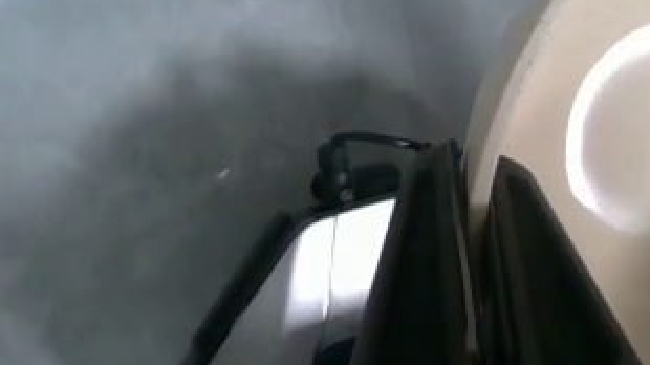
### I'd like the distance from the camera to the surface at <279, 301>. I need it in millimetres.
507 millimetres

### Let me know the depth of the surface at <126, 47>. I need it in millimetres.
652 millimetres

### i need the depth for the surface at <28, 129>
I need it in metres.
0.644 metres

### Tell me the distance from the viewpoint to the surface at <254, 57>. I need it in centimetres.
68.3 centimetres

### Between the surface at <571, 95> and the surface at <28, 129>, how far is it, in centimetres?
57.9 centimetres

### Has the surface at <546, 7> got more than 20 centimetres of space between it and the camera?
No

